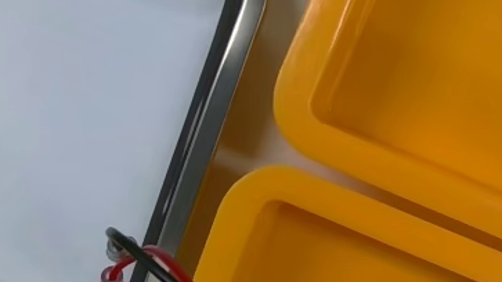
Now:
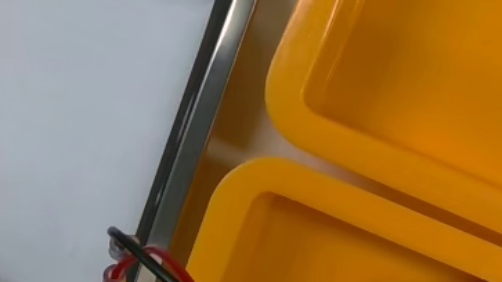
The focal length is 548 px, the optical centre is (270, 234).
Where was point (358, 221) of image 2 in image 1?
[366, 229]
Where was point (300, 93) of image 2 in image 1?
[308, 102]
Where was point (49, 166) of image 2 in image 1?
[57, 174]
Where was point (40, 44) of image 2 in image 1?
[49, 54]
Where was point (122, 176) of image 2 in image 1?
[130, 183]
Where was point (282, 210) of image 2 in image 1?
[289, 218]
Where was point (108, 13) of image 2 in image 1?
[116, 22]
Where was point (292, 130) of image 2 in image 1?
[300, 139]
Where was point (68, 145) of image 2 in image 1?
[76, 153]
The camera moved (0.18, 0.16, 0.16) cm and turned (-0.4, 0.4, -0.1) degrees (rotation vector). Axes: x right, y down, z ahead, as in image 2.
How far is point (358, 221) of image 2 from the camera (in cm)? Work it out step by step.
Same point in image 1: (366, 229)
Lens distortion: small
With the camera's turn undone = (366, 229) rotated by (0.4, -0.4, 0.1) degrees = (362, 225)
Parallax in x = 362 − 358 = 4 px, too small to triangulate
Depth ≈ 22.3 cm
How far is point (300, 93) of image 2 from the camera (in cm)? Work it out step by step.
Same point in image 1: (308, 102)
Lens distortion: small
With the camera's turn undone = (308, 102) rotated by (0.4, -0.4, 0.1) degrees = (304, 98)
Parallax in y = 98 − 93 = 5 px, too small to triangulate
Depth ≈ 21.7 cm
